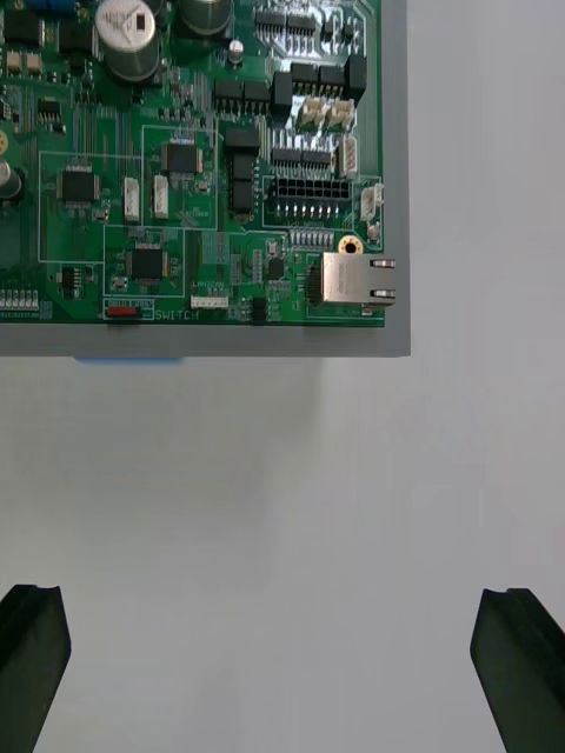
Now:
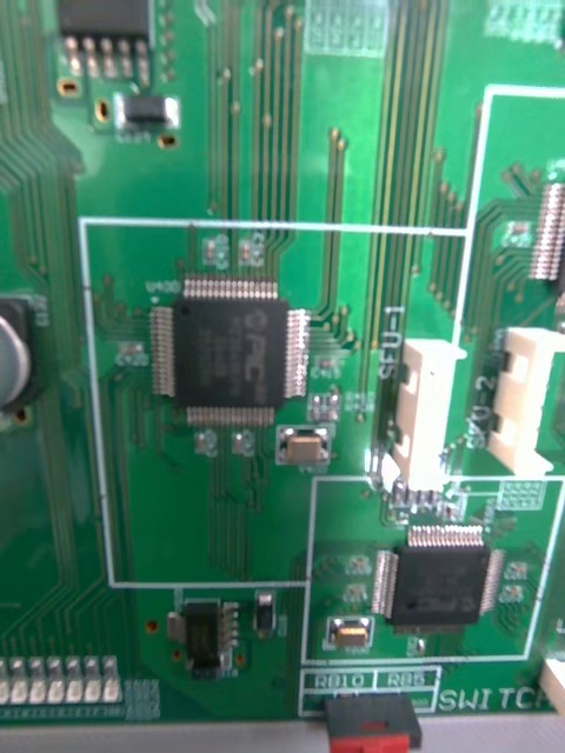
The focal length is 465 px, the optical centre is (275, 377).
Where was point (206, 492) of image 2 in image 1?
[71, 228]
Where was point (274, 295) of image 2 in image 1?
[90, 170]
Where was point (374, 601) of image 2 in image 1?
[126, 270]
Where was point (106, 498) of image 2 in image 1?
[39, 229]
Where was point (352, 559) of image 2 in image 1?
[118, 254]
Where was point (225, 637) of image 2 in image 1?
[76, 282]
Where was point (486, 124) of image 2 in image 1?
[143, 133]
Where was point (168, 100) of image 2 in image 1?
[63, 125]
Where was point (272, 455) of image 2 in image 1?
[91, 217]
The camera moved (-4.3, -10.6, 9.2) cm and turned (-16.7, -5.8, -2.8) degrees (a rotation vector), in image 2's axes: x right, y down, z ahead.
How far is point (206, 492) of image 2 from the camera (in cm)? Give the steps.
Same point in image 1: (71, 228)
Lens distortion: small
Corrected for the turn = (71, 228) rotated by (16.7, 5.8, 2.8) degrees = (111, 58)
Disparity in y = 58 − 492 = -434 px
Pixels from centre = 58 − 377 = -319 px
Depth = (focal length × move down − pixels from centre × move ahead) ÷ disparity = (465 × (-10.6) − (-319) × 9.2) ÷ (-434) = (-4929 − (-2934.8)) ÷ (-434) = -1994.2 ÷ (-434) = 4.6 cm
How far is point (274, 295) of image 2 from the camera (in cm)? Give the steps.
Same point in image 1: (90, 170)
Lens distortion: small
Corrected for the turn = (90, 170) rotated by (16.7, 5.8, 2.8) degrees = (127, -20)
Disparity in y = -20 − 295 = -315 px
Pixels from centre = -20 − 377 = -397 px
Depth = (focal length × move down − pixels from centre × move ahead) ÷ disparity = (465 × (-10.6) − (-397) × 9.2) ÷ (-315) = (-4929 − (-3652.4)) ÷ (-315) = -1276.6 ÷ (-315) = 4.1 cm
